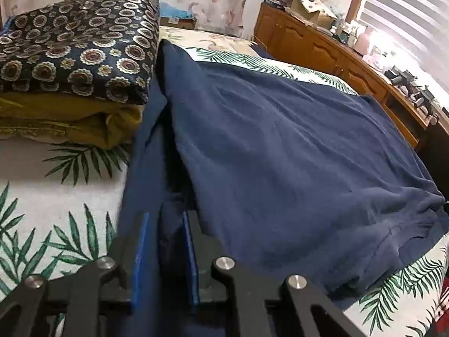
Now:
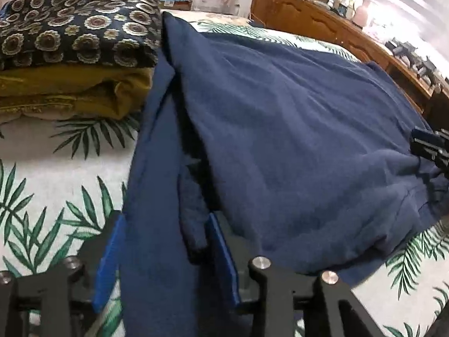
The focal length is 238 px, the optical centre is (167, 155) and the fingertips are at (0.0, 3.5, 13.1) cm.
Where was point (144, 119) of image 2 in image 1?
[132, 151]
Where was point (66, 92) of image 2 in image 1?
[60, 120]
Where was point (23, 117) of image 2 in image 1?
[19, 137]
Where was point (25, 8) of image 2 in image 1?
[28, 26]
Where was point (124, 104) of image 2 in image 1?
[114, 135]
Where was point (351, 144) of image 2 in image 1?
[336, 182]
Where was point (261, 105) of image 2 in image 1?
[248, 141]
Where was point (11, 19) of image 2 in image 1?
[13, 36]
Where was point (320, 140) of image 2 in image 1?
[304, 178]
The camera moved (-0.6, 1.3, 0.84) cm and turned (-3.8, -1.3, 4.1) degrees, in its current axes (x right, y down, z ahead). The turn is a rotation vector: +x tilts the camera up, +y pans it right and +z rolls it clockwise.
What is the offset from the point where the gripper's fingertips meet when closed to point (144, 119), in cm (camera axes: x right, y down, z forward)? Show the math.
In image 1: (132, 151)
Lens distortion: small
Corrected for the turn = (132, 151) rotated by (3.8, 1.3, -4.1) degrees = (137, 138)
Shift in y = 138 - 119 = 19 px
Pixels from centre = 138 - 155 = -17 px
Depth = (focal length * move down - pixels from centre * move ahead) / shift = (238 * 1.3 - (-17) * 0.84) / 19 = (309.4 - (-14.28)) / 19 = 323.68 / 19 = 17.0 cm
Right of the camera = (x - centre x) * depth / focal length = (144 - 167) * 17.0 / 238 = -1.6 cm
Down from the camera = (y - centre y) * depth / focal length = (119 - 155) * 17.0 / 238 = -2.6 cm
From the fingertips = (right, down, depth) - fingertips = (-1.6, -2.6, 17.0) - (0.0, 3.5, 13.1) = (-1.6, -6.1, 3.9) cm
Between the fingers? no
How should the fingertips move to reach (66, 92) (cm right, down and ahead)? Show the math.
In image 1: (60, 120)
Lens distortion: too large to triangulate
Estimated depth ~ 15.0 cm
Right of the camera ~ -7.0 cm
Down from the camera ~ -4.3 cm
From the fingertips = (right, down, depth) - fingertips = (-7.0, -4.3, 15.0) - (0.0, 3.5, 13.1) = (-7.0, -7.8, 1.9) cm
Between the fingers? no
